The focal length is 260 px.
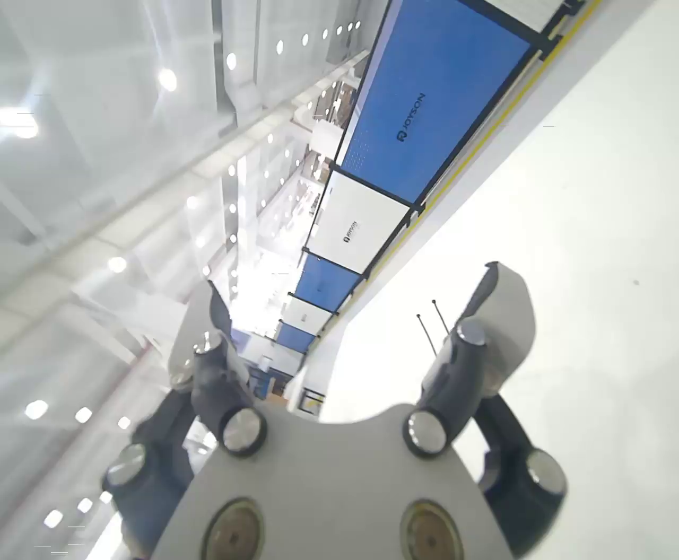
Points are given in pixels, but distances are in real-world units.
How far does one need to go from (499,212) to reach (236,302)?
5920mm

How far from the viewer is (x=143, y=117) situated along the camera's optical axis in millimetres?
2722

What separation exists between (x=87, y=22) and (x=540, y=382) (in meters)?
3.661

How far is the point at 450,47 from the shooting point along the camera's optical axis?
65.00 inches

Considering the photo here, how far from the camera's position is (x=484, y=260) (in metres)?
0.332

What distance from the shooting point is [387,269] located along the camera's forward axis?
9.556 feet

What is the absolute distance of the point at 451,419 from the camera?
6.1 centimetres

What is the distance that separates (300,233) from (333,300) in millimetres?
1924

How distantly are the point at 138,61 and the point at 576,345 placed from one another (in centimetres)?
386.6

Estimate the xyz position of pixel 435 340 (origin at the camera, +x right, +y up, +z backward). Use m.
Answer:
(0.138, -0.110, -0.362)

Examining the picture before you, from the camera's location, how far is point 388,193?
2560 mm

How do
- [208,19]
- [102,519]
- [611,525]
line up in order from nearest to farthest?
[611,525], [208,19], [102,519]

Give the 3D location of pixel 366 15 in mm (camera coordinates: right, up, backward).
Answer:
(453, 5307, -5001)

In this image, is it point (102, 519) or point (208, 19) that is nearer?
point (208, 19)

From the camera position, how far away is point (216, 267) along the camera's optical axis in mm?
5281

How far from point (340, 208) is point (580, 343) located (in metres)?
2.770

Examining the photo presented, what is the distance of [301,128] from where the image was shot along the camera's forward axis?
4663mm

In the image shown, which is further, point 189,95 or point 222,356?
point 189,95

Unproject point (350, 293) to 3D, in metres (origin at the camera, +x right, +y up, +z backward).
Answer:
(0.120, -0.406, -3.824)

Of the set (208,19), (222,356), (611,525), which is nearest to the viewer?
(222,356)

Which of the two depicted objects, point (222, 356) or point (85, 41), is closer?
point (222, 356)

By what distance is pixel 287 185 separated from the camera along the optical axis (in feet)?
16.332

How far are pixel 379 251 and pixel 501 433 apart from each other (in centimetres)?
311.2
